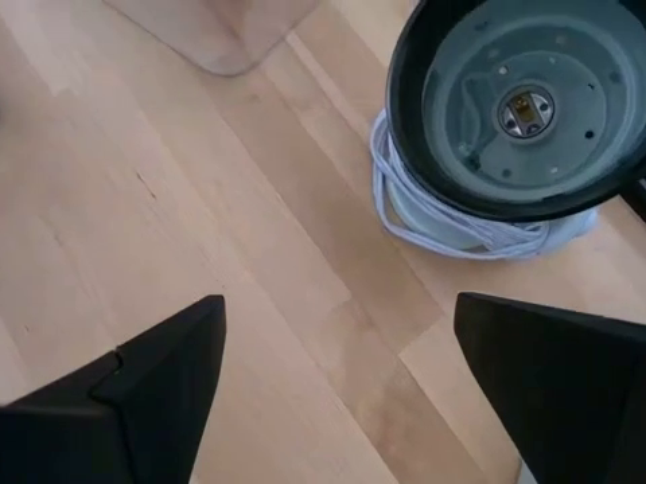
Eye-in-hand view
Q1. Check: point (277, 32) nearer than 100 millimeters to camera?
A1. No

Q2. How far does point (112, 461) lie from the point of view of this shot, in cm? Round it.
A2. 6

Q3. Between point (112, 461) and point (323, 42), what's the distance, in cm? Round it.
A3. 36

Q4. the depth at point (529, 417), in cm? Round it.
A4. 8

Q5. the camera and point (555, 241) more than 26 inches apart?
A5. No

